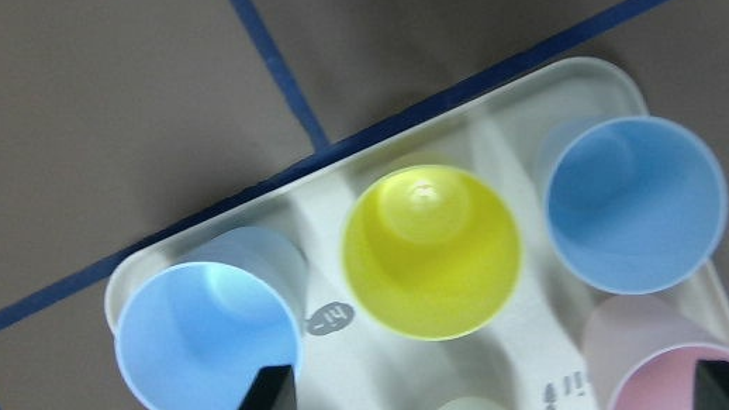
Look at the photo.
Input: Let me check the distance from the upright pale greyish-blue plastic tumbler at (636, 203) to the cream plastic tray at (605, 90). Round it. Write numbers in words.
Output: six centimetres
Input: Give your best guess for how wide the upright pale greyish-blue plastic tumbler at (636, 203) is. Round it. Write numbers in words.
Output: nine centimetres
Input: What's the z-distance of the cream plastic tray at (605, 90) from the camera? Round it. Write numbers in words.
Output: thirty-four centimetres
